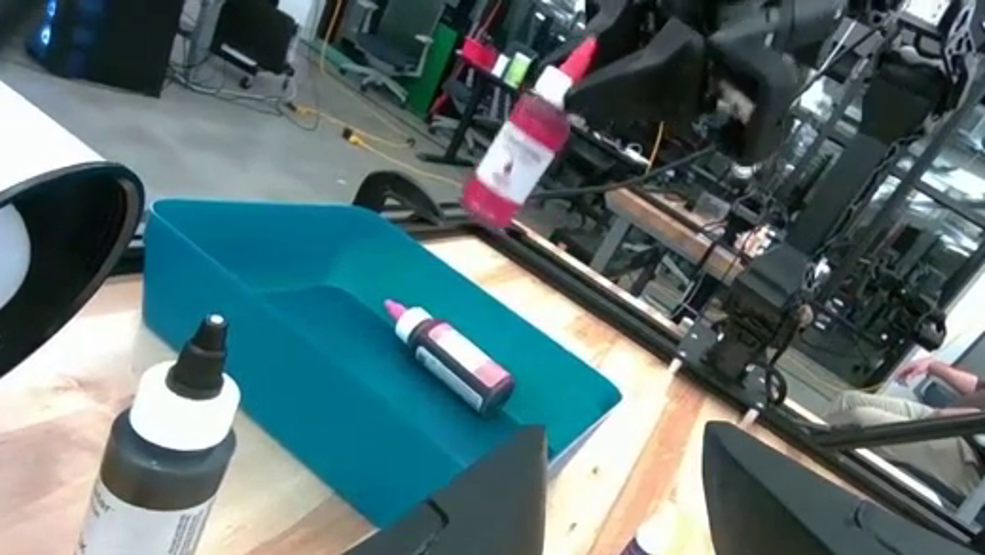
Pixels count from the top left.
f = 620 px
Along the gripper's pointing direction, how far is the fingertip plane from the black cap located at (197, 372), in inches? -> 2.6 inches
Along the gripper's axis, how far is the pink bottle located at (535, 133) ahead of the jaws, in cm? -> 27.9 centimetres
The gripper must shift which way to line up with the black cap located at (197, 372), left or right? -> Left
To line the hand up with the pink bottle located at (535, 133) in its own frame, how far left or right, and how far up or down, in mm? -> 34 millimetres left, 51 millimetres up
